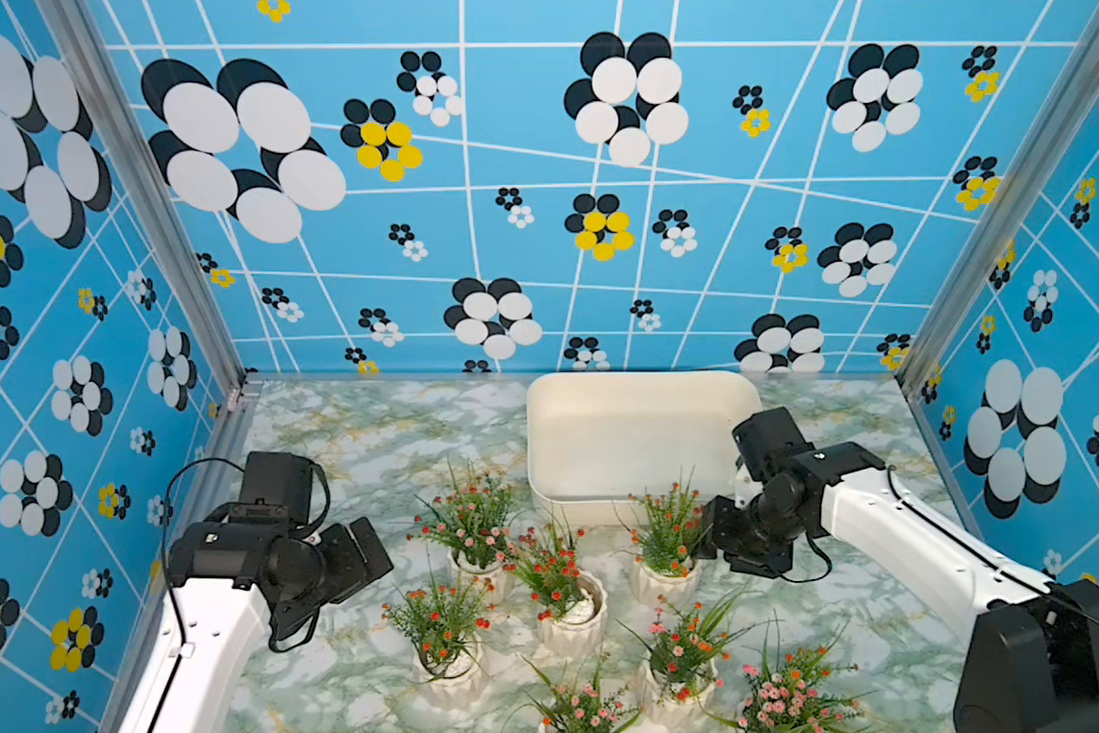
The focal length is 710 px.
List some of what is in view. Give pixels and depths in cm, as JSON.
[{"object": "pink potted gypsophila large", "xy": [794, 716], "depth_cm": 71.7}, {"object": "pink potted gypsophila", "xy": [680, 675], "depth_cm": 78.8}, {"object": "pink potted gypsophila front", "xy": [580, 720], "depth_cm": 73.7}]
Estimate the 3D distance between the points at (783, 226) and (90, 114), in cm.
93.9
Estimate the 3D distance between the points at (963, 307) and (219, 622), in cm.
113.7
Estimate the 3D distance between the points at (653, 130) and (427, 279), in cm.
39.5
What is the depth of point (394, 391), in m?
1.212
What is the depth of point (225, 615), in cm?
49.4
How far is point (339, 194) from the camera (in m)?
1.008
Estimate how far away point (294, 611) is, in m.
0.701
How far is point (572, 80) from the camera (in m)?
0.892
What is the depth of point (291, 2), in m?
0.818
